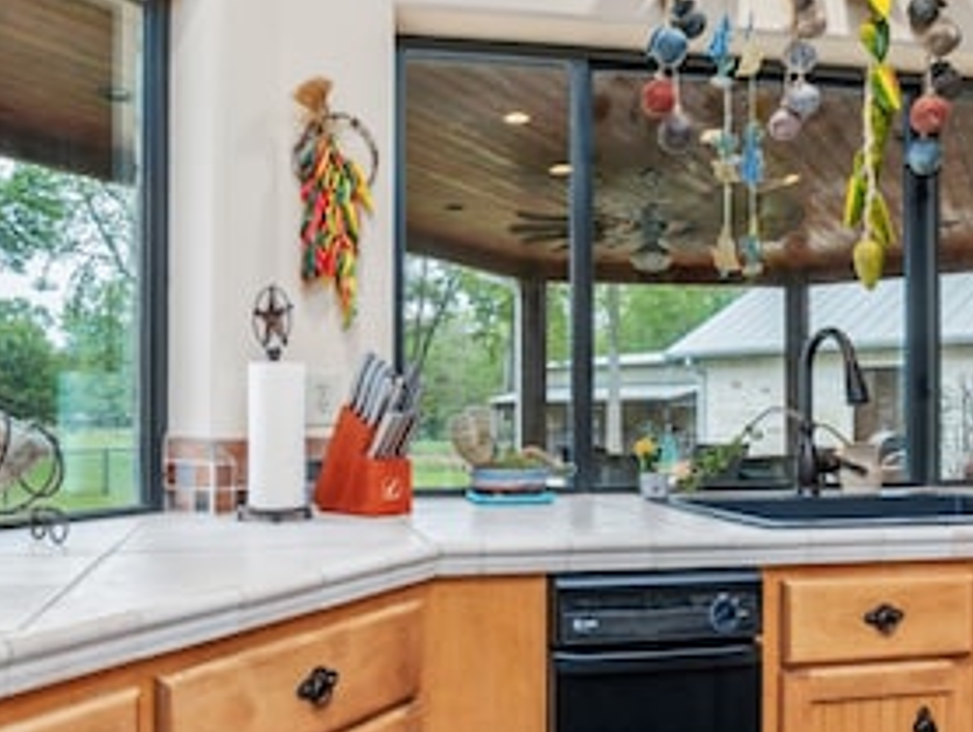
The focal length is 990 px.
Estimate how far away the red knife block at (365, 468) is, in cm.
190.6
